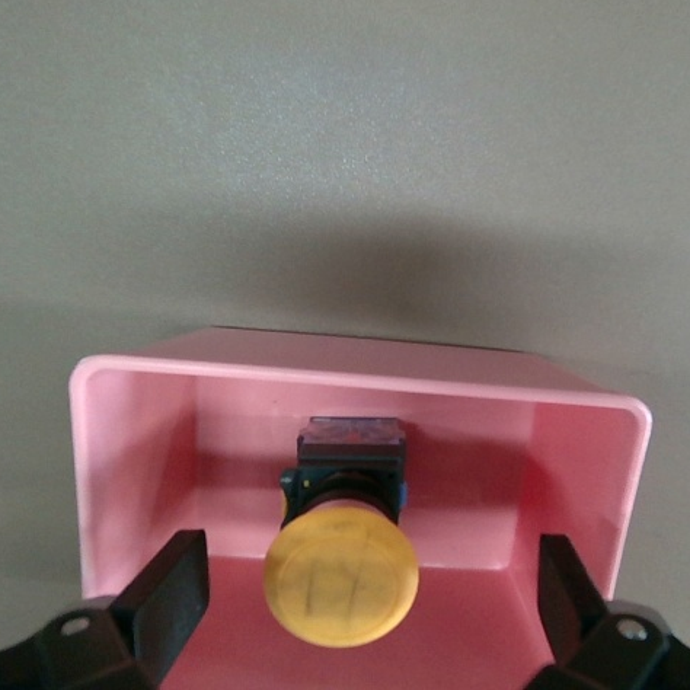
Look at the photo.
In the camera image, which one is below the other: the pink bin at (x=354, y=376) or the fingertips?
The fingertips
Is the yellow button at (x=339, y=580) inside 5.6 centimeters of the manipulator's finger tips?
Yes
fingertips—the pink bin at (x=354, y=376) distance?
Roughly 5.8 centimeters
